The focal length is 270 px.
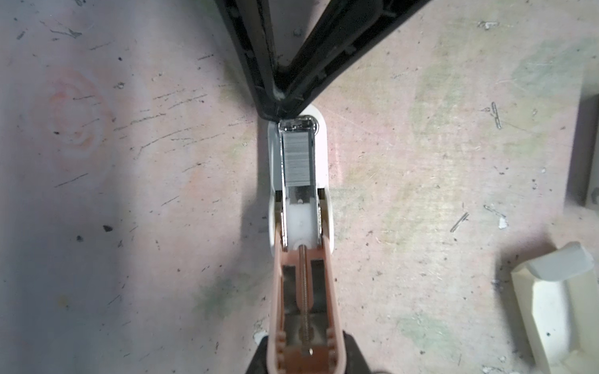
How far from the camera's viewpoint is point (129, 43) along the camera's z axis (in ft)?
0.424

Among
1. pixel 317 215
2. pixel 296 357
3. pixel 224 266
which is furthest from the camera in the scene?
pixel 224 266

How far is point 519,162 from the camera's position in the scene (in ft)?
0.444

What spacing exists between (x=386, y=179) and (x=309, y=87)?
61mm

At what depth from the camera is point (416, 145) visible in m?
0.134

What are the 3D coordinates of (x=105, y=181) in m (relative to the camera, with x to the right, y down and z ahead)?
(-0.095, -0.002, 0.135)

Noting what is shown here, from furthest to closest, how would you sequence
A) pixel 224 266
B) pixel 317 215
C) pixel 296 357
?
pixel 224 266 > pixel 317 215 > pixel 296 357

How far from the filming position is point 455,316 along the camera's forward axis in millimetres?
143

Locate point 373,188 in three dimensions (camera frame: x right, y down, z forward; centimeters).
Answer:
(3.8, 0.1, 13.6)

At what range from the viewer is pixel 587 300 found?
0.132 m

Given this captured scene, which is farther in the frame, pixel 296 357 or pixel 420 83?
pixel 420 83

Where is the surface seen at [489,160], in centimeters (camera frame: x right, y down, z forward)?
(9.8, -1.2, 13.5)

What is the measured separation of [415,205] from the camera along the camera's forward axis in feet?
0.450

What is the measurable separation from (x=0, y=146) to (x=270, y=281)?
144 millimetres

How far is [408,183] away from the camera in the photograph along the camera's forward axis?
0.136 m

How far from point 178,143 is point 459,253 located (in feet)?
0.503

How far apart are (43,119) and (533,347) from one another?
0.270m

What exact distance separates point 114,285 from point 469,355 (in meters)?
0.193

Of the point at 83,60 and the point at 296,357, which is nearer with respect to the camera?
the point at 296,357

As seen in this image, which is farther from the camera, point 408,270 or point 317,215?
point 408,270

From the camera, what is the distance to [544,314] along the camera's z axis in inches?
5.58

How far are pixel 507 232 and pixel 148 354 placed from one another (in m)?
0.199

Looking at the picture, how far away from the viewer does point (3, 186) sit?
0.442 feet
